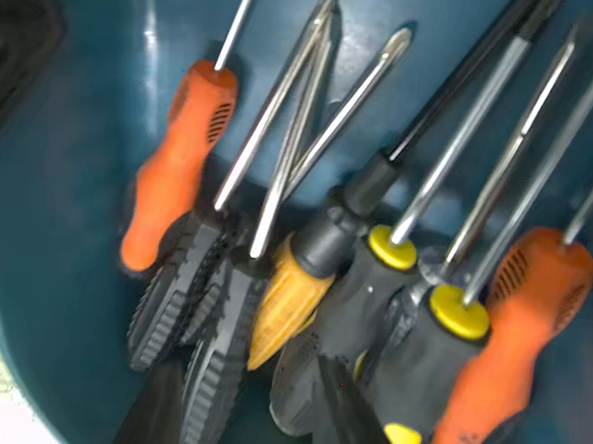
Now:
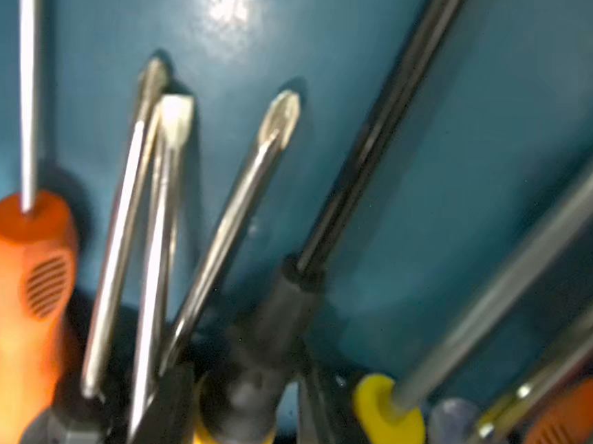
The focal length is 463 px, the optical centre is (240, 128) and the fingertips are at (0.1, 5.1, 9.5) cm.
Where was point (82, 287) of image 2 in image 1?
[225, 148]
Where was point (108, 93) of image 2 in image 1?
[279, 17]
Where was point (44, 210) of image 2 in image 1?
[226, 75]
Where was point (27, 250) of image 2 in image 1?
[221, 91]
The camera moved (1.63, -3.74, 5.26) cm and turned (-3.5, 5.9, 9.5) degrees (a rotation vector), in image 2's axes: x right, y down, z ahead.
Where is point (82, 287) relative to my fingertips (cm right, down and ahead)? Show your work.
In image 1: (225, 148)
Lens distortion: small
Corrected for the turn = (225, 148) rotated by (3.5, -5.9, -9.5) degrees = (178, 126)
Parallax in y = 126 - 287 = -161 px
Pixels from centre = 126 - 128 = -2 px
Depth = (focal length * move down - pixels from centre * move ahead) / parallax = (463 * (-3.74) - (-2) * 5.26) / (-161) = (-1731.62 - (-10.52)) / (-161) = -1721.1 / (-161) = 10.7 cm
Right of the camera ≈ -3.7 cm
Down from the camera ≈ 3.4 cm
From the fingertips = (right, down, depth) - fingertips = (-3.7, 3.4, 10.7) - (0.1, 5.1, 9.5) = (-3.8, -1.7, 1.2) cm
Between the fingers? no
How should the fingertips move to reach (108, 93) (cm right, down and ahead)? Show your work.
In image 1: (279, 17)
Lens distortion: small, but non-square pixels can throw off triangulation
Depth ≈ 8.3 cm
Right of the camera = (x - centre x) * depth / focal length = (108 - 240) * 8.3 / 463 = -2.4 cm
Down from the camera = (y - centre y) * depth / focal length = (93 - 128) * 8.3 / 463 = -0.6 cm
From the fingertips = (right, down, depth) - fingertips = (-2.4, -0.6, 8.3) - (0.1, 5.1, 9.5) = (-2.5, -5.7, -1.2) cm
Between the fingers? no
